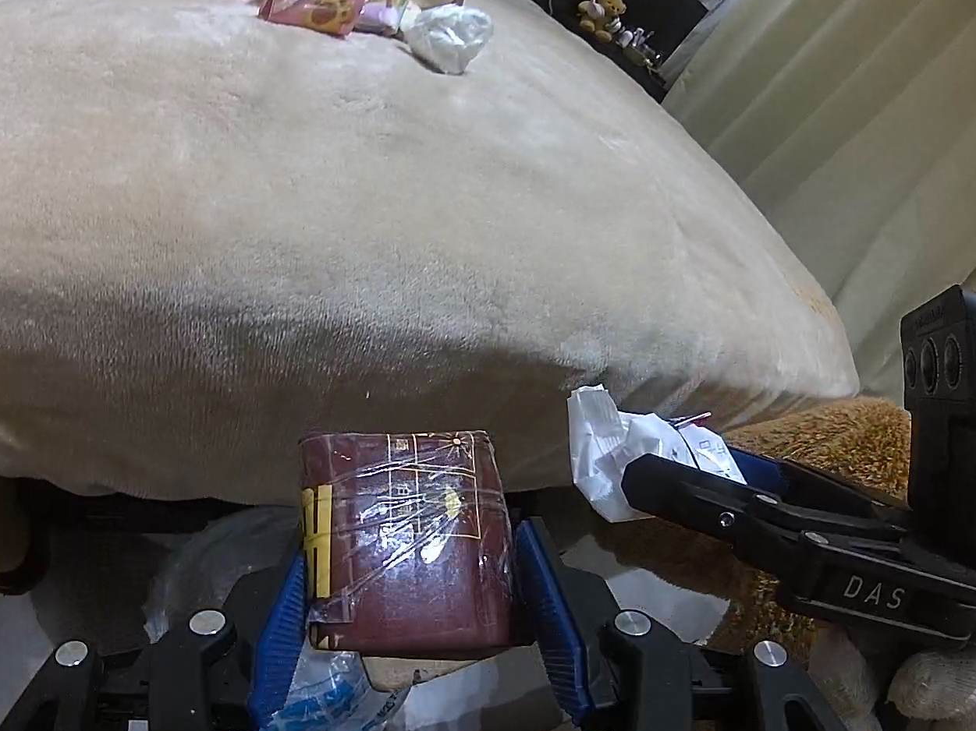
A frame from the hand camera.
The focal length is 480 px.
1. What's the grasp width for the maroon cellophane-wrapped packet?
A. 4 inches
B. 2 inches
B
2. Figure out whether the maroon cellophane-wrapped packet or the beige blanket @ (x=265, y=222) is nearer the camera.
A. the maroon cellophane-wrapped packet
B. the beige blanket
A
